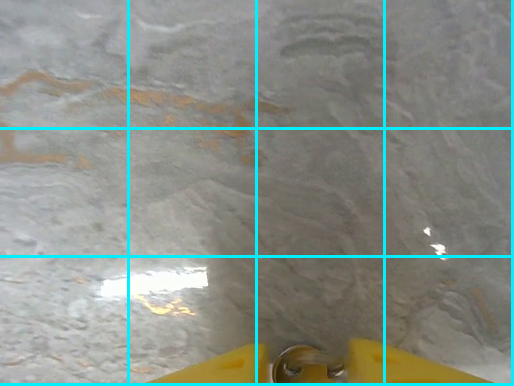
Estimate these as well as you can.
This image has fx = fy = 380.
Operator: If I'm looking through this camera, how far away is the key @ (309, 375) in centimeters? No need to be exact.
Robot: 10 cm
